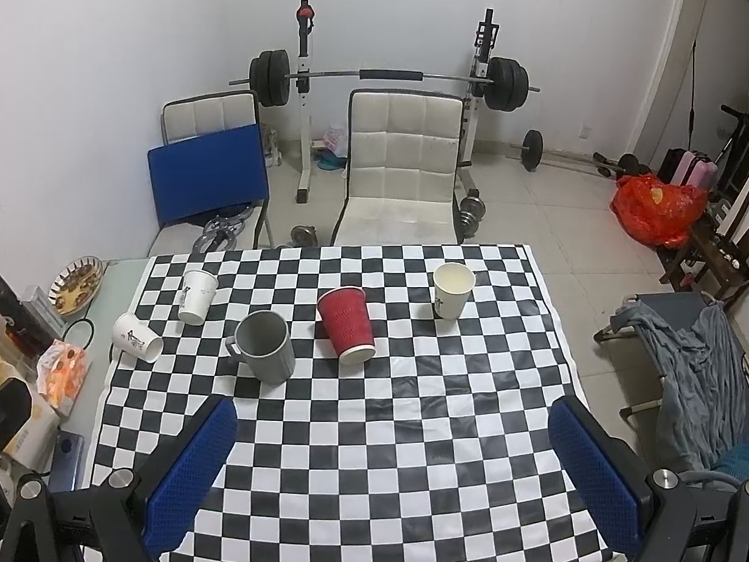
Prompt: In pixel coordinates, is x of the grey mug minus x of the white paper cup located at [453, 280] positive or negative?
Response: Negative

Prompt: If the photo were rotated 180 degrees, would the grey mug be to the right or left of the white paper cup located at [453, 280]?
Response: Right

